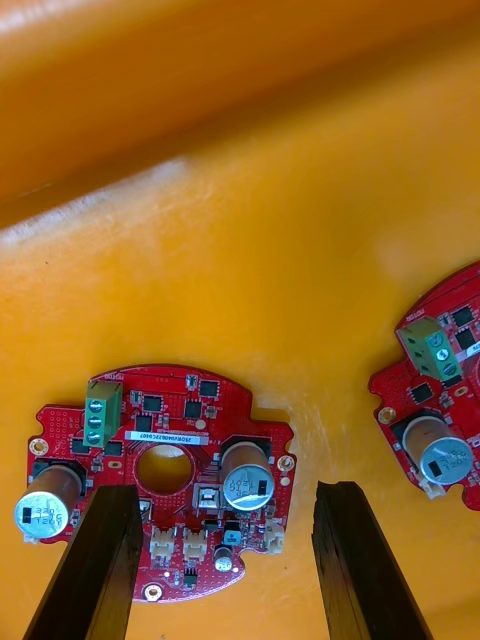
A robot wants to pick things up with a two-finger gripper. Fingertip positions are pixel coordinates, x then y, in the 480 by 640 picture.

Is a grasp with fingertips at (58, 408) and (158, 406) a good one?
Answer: Yes

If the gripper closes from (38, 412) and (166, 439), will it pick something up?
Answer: Yes

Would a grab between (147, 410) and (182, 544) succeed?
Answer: No

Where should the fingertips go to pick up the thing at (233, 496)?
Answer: [[187, 475], [297, 453]]

